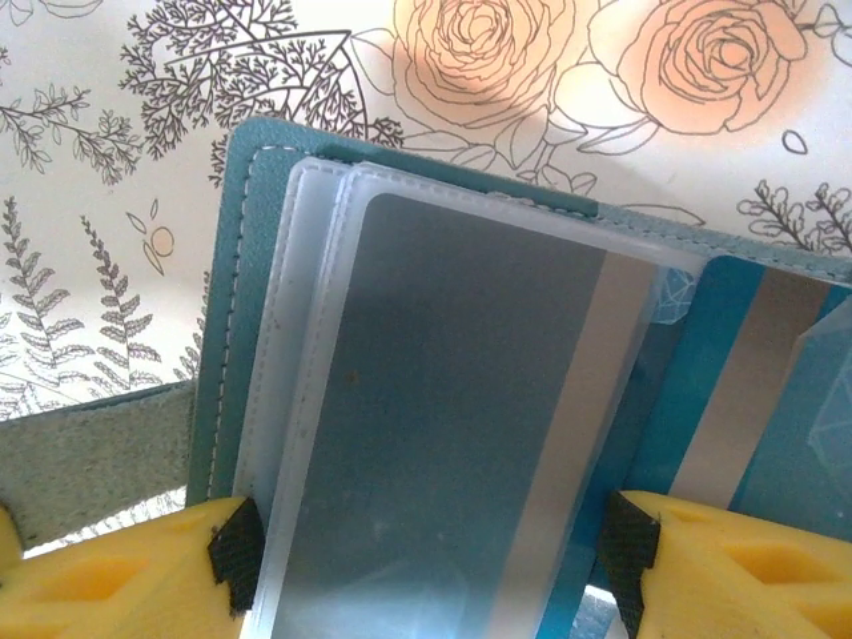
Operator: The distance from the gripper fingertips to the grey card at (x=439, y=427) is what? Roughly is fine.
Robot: about 2 cm
